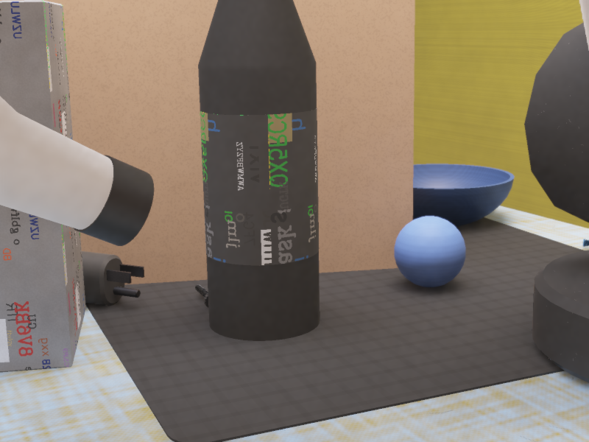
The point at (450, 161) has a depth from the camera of 119.0 cm.
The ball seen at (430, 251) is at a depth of 51.1 cm.
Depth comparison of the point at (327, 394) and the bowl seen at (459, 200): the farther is the bowl seen at (459, 200).
